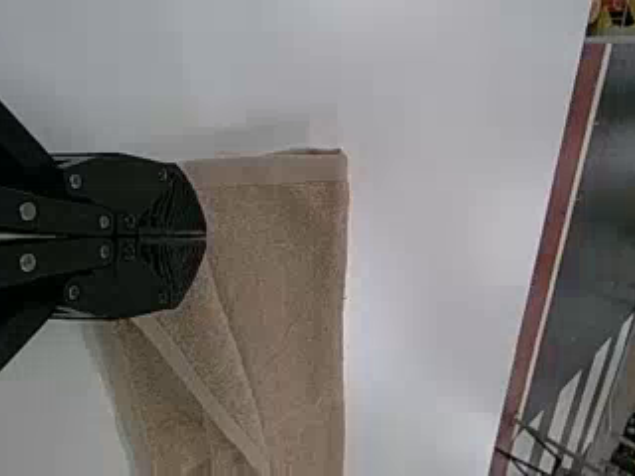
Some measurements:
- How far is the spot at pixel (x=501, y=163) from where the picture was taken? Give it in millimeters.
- ~427 millimeters
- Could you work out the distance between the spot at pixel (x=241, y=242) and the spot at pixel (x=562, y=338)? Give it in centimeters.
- ~413.2 centimeters
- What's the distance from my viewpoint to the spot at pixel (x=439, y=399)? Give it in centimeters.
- ~50.1 centimeters
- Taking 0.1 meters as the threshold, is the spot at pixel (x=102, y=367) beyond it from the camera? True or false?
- true
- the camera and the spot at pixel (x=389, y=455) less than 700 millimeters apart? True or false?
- true
